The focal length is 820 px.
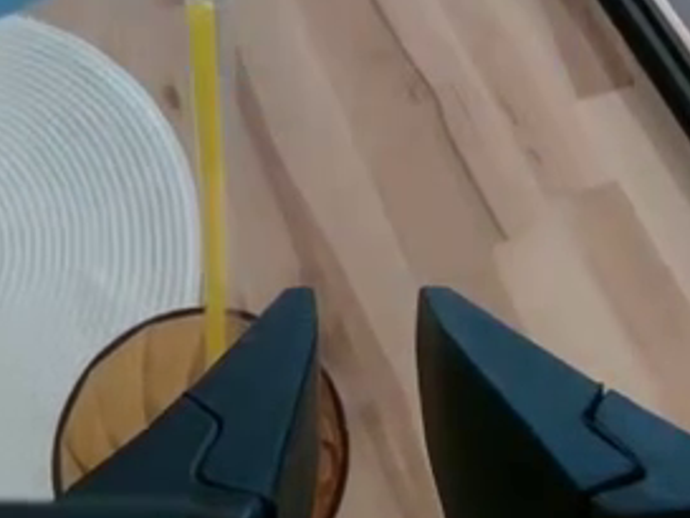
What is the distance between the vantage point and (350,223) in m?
0.454

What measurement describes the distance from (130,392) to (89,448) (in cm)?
2.0

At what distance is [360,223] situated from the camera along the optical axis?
454mm

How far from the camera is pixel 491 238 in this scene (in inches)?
17.84

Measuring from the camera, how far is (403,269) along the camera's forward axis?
1.458 ft

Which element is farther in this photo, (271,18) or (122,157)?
(271,18)

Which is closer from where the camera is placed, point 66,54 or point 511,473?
point 511,473

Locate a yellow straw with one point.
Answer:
[203,145]

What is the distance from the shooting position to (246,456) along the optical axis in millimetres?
65

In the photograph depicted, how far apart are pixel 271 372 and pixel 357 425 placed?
33.7 centimetres

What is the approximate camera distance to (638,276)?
0.447 metres

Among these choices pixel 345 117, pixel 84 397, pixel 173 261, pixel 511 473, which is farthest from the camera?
pixel 345 117

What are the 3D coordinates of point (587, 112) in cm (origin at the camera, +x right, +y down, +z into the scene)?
(14.3, -8.7, 48.7)

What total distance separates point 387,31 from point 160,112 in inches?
5.87

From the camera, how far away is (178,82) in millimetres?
486

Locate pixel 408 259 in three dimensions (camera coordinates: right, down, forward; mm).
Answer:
(33, -1, 446)

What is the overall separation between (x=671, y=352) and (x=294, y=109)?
0.243 m

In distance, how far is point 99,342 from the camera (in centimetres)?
42.0
